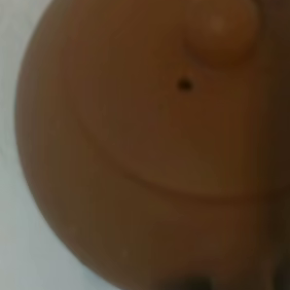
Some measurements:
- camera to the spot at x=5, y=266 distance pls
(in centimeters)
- Depth: 23.5cm.
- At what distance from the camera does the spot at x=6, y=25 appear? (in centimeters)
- Roughly 23.6cm from the viewpoint.
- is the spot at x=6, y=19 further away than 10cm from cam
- yes
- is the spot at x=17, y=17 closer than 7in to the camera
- no
